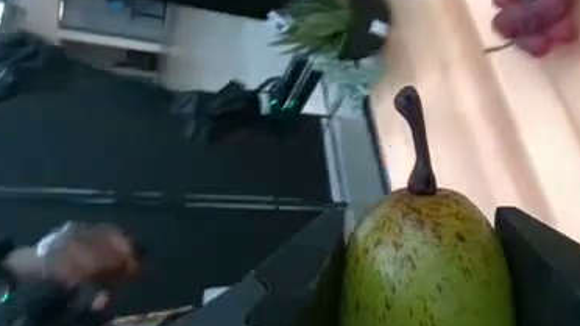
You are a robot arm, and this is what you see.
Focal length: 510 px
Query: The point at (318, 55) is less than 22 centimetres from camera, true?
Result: no
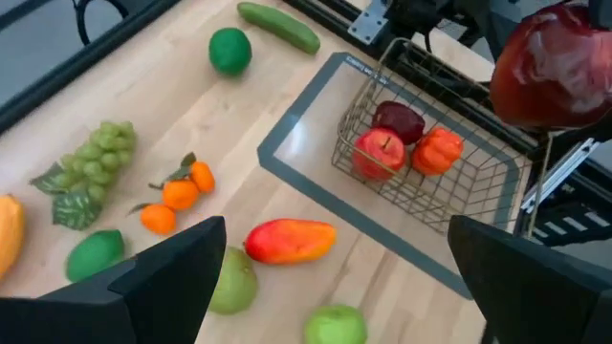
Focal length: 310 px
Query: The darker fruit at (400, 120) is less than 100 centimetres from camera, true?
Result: yes
